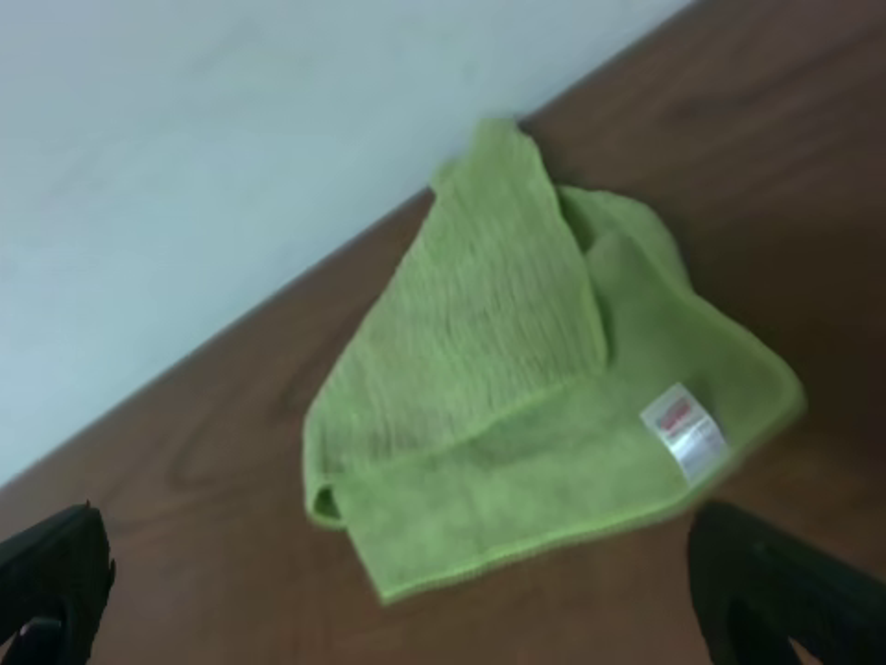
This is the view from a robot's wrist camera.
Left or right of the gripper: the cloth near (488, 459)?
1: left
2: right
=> 2
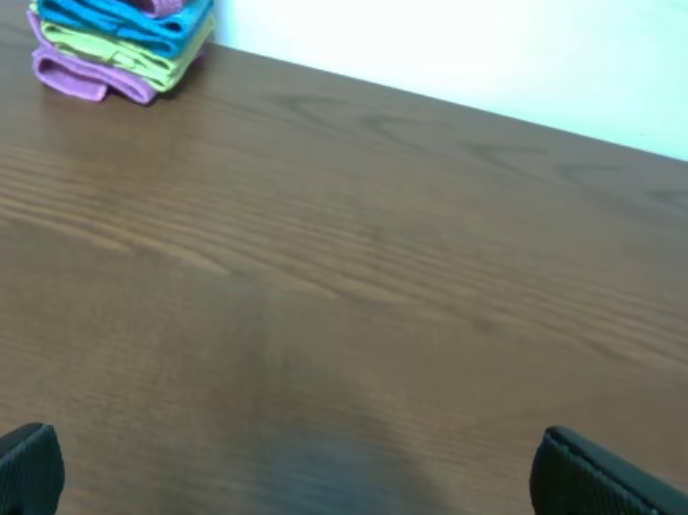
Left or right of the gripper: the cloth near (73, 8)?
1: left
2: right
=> 1
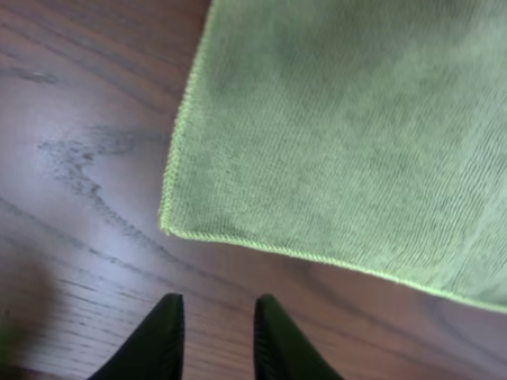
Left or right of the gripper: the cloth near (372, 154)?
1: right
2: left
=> 1
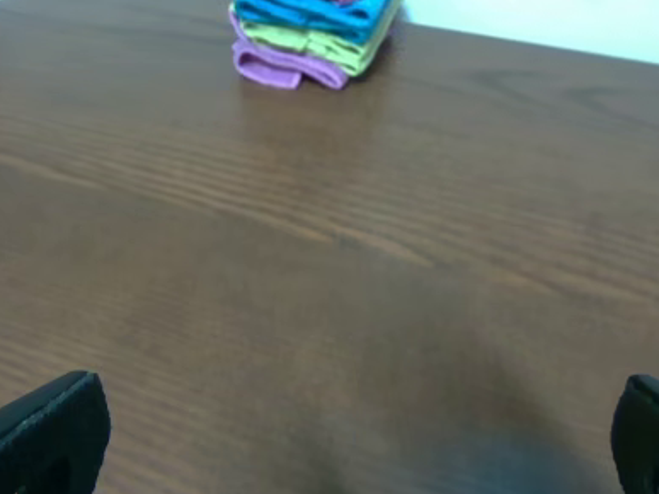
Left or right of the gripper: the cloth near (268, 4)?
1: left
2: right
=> 1
